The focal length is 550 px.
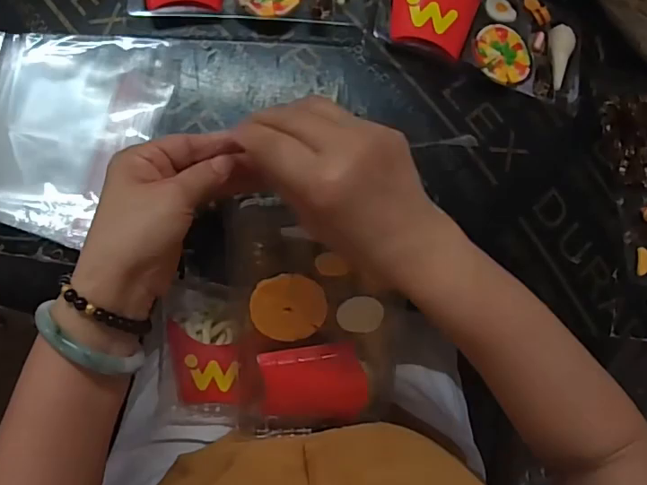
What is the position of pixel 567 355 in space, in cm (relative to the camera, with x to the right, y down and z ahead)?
(15.5, 6.7, 31.6)

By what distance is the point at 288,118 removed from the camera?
0.987ft

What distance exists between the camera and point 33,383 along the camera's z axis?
0.278 meters

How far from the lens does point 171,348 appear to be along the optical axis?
44.5 cm

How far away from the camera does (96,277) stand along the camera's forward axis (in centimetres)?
27.8

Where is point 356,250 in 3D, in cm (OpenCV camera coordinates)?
(1.8, 0.4, 29.8)

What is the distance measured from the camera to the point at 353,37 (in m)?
0.452

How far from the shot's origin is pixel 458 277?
0.311 metres

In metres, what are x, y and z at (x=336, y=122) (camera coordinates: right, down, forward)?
(0.008, -0.066, 0.299)

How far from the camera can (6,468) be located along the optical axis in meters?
0.268

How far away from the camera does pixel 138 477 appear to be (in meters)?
0.434

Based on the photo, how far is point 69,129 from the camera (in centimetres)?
39.7
